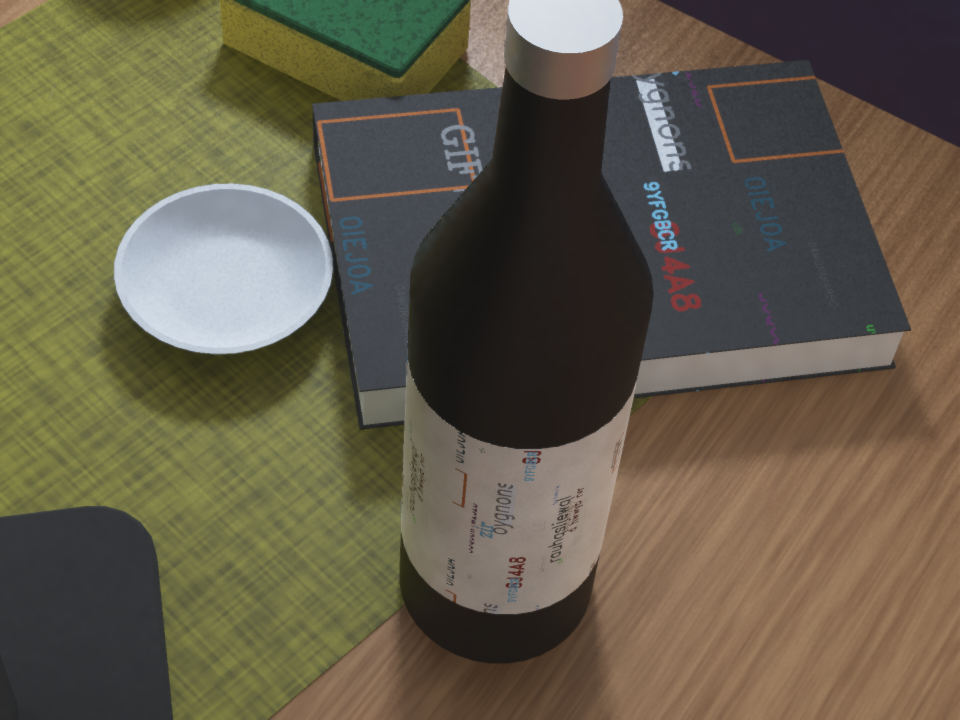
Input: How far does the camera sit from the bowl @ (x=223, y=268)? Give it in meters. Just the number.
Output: 0.804
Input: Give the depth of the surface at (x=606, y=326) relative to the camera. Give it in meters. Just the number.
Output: 0.553
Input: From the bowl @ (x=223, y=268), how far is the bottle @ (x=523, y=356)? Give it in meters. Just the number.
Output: 0.286
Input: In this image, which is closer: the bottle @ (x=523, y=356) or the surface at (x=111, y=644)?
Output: bottle @ (x=523, y=356)
